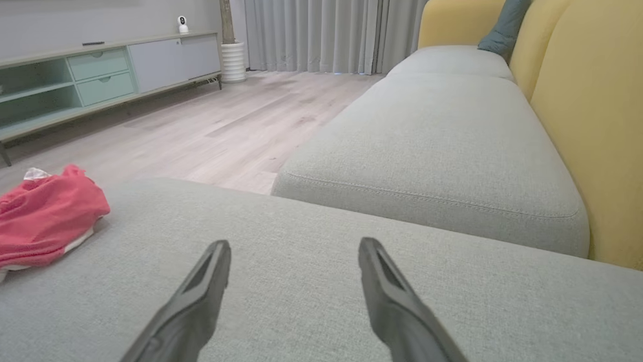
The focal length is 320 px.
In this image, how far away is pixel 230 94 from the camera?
2940mm

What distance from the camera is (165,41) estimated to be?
2444 mm

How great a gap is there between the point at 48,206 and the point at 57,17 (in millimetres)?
2436

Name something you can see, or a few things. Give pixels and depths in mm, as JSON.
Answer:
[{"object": "garment", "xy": [28, 224], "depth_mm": 322}]

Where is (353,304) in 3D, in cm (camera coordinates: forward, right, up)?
(27.5, 2.9, -10.9)

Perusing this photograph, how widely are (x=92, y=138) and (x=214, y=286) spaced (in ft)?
7.744

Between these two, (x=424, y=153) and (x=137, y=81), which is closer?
(x=424, y=153)

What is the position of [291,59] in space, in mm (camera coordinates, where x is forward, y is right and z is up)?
(3968, -363, 1425)

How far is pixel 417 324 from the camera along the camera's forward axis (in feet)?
0.242

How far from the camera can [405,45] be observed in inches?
137.71

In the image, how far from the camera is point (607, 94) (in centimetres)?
64.0

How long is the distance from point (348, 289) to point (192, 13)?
3.544 meters

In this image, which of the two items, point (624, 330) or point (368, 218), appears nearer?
point (624, 330)

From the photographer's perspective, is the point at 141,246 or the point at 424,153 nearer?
the point at 141,246

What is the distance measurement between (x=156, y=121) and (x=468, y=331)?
2414 mm

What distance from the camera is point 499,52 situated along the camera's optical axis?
2069 millimetres

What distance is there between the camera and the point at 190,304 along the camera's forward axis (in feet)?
0.241

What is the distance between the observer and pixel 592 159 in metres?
0.616
